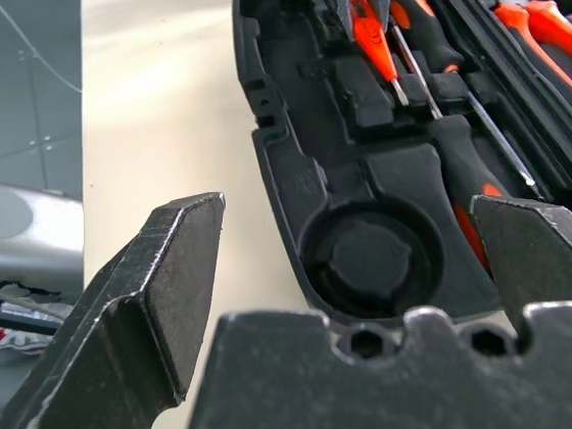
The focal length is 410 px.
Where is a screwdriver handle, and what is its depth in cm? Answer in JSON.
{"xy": [414, 16], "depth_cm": 24.3}
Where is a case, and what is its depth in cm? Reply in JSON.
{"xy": [375, 242], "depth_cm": 17.6}
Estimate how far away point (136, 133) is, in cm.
22.8
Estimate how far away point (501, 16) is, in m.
0.241
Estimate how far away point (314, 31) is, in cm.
25.6
